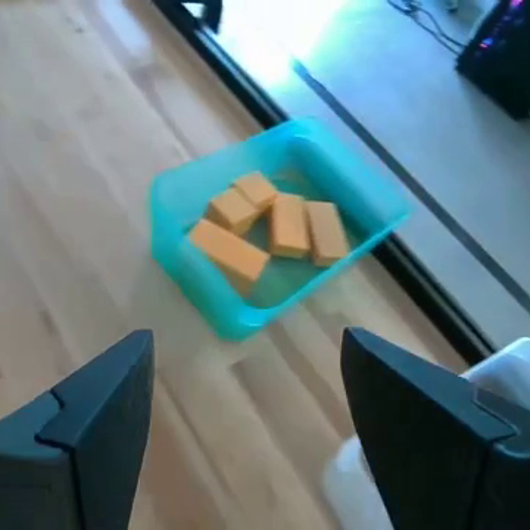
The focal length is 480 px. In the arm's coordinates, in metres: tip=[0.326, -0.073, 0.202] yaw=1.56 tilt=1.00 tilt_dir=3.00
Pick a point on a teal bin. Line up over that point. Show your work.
Teal bin: at (206, 295)
Going straight down, the gripper lands at: (151, 507)
Error right in the image ~ 0.026 m
Error up in the image ~ 0.130 m
Image right, in the arm's axes = (cos(yaw), sin(yaw)) = (cos(1.56), sin(1.56)) = (0.011, 1.000)
Image up, in the arm's axes = (-sin(yaw), cos(yaw)) = (-1.000, 0.011)
Move = error right * image right + error up * image up = 0.026 * (0.011, 1.000) + 0.130 * (-1.000, 0.011) = (-0.130, 0.027) m
Target = tip + move = (0.326, -0.073) + (-0.130, 0.027) = (0.196, -0.046) m
Distance to move = sqrt((-0.130)**2 + 0.027**2) = 0.133 m
Already lined up (within 0.02 m)? 0.133 >= 0.02, so no
